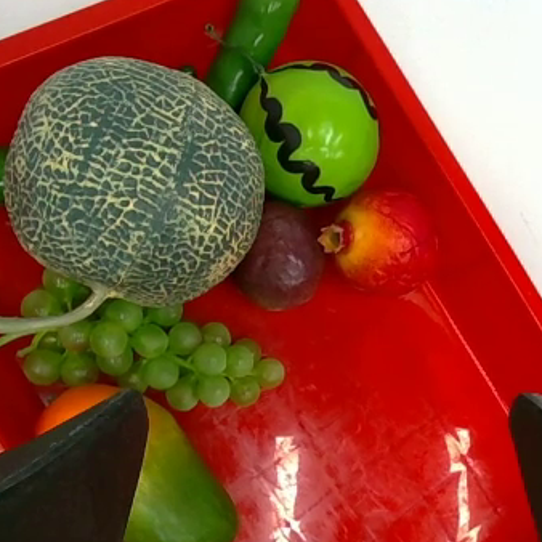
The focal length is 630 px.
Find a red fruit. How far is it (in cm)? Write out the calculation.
Pixel: (380, 241)
Opposite edges: (353, 198), (414, 286)
Size in pixels = √((414 - 353)² + (286 - 198)²) = 107 px
True size ≈ 6.3 cm
Distance from the camera = focal length · true size / size in pixels = 630 · 6.3 / 107 = 37.1 cm
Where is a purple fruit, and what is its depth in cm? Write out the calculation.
Pixel: (283, 255)
Opposite edges: (264, 306), (304, 214)
Size in pixels = √((304 - 264)² + (306 - 214)²) = 100 px
True size ≈ 5.8 cm
Distance from the camera = focal length · true size / size in pixels = 630 · 5.8 / 100 = 36.5 cm
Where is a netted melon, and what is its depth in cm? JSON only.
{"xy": [135, 178], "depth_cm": 24.7}
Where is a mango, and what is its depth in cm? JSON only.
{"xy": [175, 499], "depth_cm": 30.8}
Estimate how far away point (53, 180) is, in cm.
24.5
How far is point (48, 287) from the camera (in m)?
0.321
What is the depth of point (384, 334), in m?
0.414
